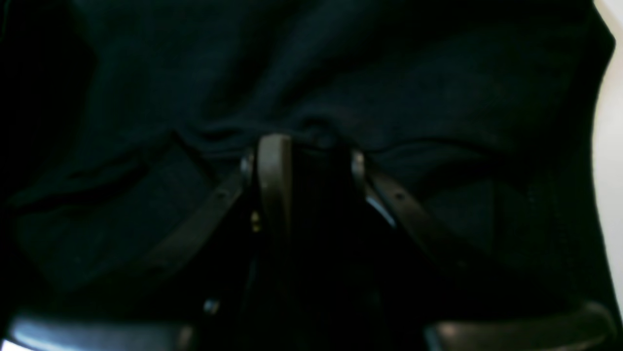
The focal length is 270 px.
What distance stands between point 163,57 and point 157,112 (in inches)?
1.11

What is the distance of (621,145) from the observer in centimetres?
11.5

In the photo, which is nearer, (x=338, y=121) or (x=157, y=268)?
(x=157, y=268)

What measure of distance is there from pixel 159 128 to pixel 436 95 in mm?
135

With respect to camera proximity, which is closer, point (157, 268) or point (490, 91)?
point (157, 268)

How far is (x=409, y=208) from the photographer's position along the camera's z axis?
7.5cm

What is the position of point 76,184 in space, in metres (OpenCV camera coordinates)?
(-0.117, 0.004, 0.132)

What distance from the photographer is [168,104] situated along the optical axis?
0.134 meters

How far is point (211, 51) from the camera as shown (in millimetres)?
130

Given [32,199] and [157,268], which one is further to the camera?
[32,199]

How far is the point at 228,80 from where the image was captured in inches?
5.08

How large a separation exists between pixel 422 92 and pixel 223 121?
3.71 inches

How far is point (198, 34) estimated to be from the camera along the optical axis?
0.434 ft

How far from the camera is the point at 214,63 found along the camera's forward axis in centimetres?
12.9

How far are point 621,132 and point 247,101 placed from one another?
169 millimetres

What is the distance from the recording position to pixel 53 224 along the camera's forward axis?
0.430ft

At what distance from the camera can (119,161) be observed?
0.133 meters

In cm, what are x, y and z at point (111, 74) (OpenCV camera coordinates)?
(-10.5, -5.3, 13.8)

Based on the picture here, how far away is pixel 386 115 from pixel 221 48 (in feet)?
0.280

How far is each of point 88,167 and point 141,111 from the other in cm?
3.9

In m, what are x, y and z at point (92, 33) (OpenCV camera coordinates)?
(-0.117, -0.076, 0.140)
